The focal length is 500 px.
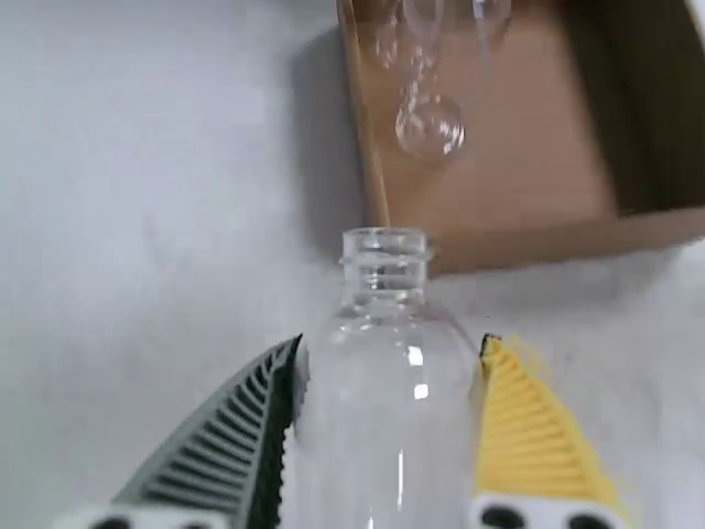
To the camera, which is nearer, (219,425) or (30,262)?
(219,425)

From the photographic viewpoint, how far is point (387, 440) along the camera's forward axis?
10.2 centimetres

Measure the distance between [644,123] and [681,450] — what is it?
0.155 metres

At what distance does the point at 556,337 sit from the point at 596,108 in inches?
4.82

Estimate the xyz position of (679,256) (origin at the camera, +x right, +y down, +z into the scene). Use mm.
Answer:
(152, -4, 234)

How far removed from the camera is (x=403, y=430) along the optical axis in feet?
0.335

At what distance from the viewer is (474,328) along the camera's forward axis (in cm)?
22.5

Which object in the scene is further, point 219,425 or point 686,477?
point 686,477

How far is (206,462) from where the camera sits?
8.4 cm

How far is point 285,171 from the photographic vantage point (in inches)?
9.86

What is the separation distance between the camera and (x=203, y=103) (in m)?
0.267

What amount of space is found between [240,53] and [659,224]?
0.741 feet

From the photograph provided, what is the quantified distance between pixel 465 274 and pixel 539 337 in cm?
4.3

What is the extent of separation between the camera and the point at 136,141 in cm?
26.1

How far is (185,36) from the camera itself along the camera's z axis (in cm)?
28.3

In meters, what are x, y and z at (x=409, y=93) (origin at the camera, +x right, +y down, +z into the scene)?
(0.029, -0.090, 0.260)

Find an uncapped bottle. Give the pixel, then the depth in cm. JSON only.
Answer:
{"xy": [382, 409], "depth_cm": 10.3}
